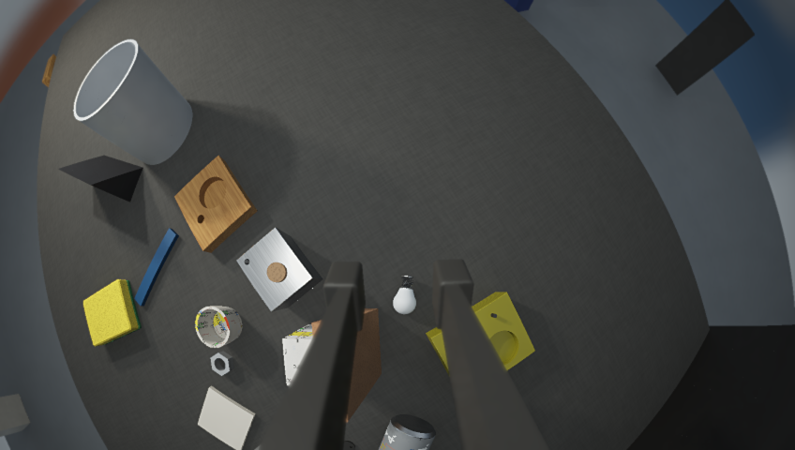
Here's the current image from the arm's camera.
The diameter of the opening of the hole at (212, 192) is 42 mm.
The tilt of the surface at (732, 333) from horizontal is 90 deg.
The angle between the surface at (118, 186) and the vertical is 0 deg.
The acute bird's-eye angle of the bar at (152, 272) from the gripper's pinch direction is 57 deg.
